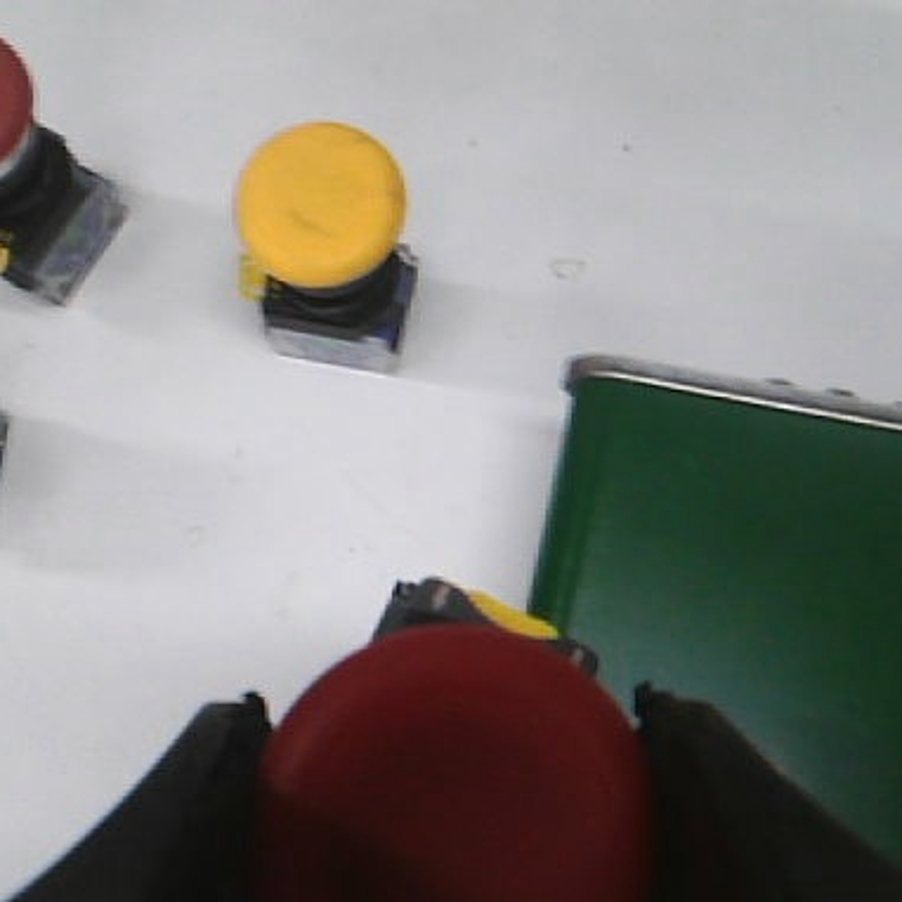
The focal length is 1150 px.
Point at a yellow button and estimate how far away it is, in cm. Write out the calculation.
Pixel: (319, 206)
Opposite edges: (237, 205), (404, 205)
Size in the image = 404 − 237 = 167 px
True size ≈ 3.7 cm
Depth = focal length × true size ÷ size in the image = 1150 × 3.7 ÷ 167 = 25.5 cm
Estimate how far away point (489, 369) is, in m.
0.323
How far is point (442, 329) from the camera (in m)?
0.326
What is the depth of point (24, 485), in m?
0.318
